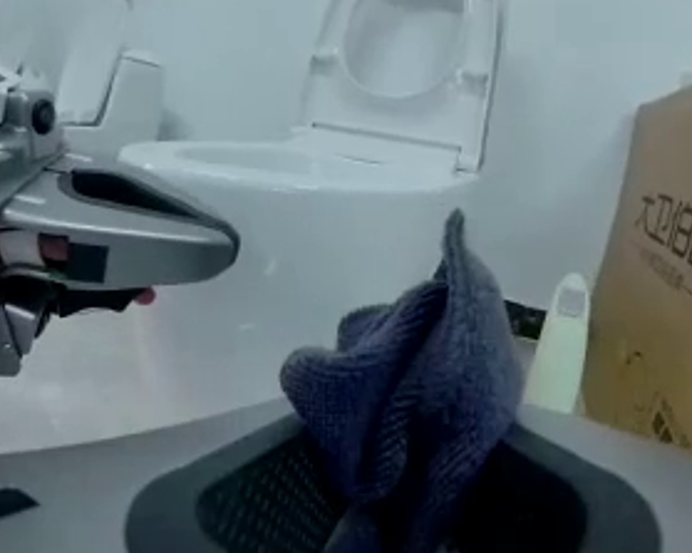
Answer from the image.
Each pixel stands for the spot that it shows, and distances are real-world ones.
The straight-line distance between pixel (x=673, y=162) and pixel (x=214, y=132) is 127.3 cm.
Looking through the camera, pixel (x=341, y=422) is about 8.1 cm away.
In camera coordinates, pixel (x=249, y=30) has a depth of 103.8 cm.
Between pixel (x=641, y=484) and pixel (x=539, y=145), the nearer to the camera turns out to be pixel (x=641, y=484).
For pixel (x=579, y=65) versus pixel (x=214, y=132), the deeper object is pixel (x=214, y=132).
